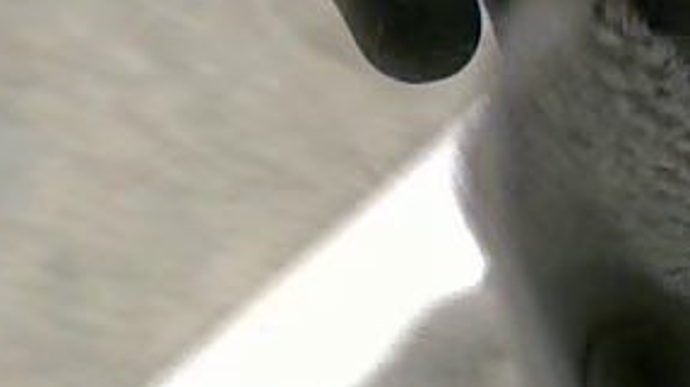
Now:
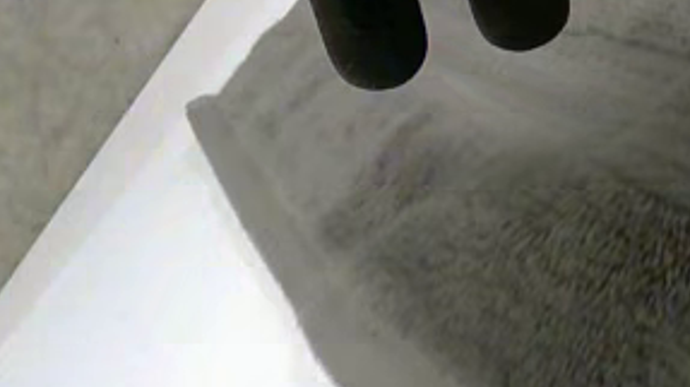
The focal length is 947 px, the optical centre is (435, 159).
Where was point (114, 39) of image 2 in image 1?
[136, 335]
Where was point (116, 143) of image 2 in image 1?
out of view
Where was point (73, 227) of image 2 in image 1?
out of view
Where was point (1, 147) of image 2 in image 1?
out of view
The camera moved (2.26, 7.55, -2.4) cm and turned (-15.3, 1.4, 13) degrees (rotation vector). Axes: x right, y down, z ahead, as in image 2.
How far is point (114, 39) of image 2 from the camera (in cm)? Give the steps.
In image 1: (136, 335)
Lens distortion: small
Corrected for the turn = (136, 335) rotated by (15.3, -1.4, -13) degrees = (136, 147)
Shift in y = 147 − 39 = 108 px
Pixels from centre = 147 − 159 = -12 px
Depth = (focal length × move down − pixels from centre × move ahead) ÷ shift = (947 × 7.55 − (-12) × (-2.4)) ÷ 108 = (7149.85 − 28.8) ÷ 108 = 7121.05 ÷ 108 = 65.9 cm
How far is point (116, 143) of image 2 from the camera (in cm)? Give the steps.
In image 1: out of view, so can't triangulate
Estimated depth ≈ 61.9 cm
